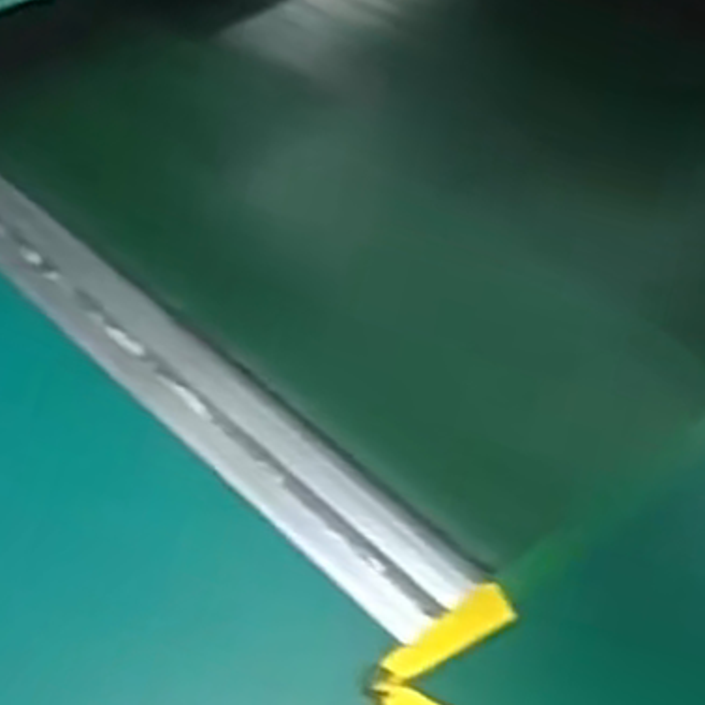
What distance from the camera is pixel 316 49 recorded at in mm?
992

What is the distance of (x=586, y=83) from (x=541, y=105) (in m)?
0.04

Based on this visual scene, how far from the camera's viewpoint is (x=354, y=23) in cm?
100.4

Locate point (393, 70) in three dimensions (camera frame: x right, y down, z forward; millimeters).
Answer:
(28, -195, 1007)

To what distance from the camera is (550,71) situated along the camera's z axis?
3.216 feet

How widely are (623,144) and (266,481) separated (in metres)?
0.41

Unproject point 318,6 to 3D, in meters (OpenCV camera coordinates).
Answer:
(-0.023, -0.236, 0.995)

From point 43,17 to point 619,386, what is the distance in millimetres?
441

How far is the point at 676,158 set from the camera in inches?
35.41

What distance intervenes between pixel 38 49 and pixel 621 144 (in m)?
0.38

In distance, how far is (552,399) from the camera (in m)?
0.73

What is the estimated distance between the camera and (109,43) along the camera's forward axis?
3.051ft

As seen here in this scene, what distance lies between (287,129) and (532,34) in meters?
0.18

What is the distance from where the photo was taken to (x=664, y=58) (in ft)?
2.99

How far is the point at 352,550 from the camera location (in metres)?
0.61

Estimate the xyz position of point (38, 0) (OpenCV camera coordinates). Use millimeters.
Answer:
(-199, -221, 914)

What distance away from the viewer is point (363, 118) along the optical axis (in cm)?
99.6
